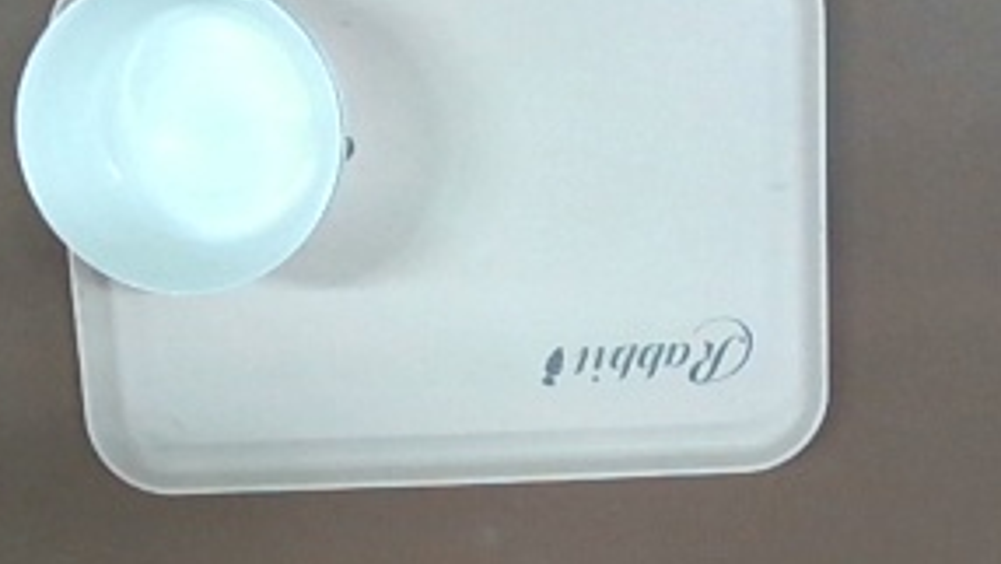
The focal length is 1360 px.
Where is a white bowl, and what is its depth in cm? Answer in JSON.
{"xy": [180, 99], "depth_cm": 53.1}
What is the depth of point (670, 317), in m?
0.56
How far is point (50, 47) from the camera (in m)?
0.48
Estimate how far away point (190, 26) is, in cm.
52.1
